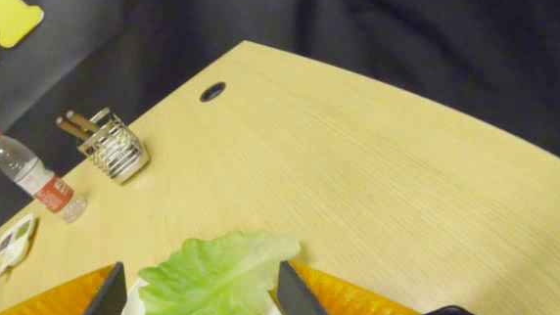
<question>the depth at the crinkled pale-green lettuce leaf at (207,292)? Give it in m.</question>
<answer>0.210 metres</answer>
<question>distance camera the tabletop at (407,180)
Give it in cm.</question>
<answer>22.8 centimetres</answer>
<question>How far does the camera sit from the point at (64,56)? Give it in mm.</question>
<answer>600 millimetres</answer>
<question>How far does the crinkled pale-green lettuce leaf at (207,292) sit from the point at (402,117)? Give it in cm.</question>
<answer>23.8 centimetres</answer>
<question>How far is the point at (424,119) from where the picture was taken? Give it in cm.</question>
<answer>26.3 centimetres</answer>
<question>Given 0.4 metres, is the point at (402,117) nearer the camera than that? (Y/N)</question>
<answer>Y</answer>
